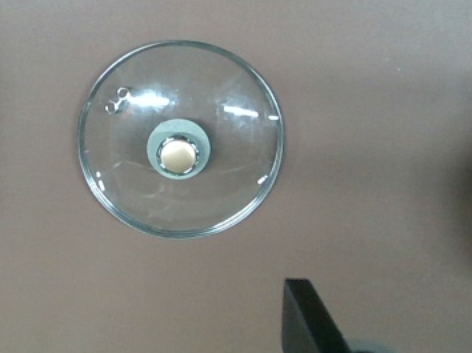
| the lid at column 182, row 125 measured width (cm) | 24.1 |
| the lid at column 182, row 125 depth from viewpoint (cm) | 58.2 |
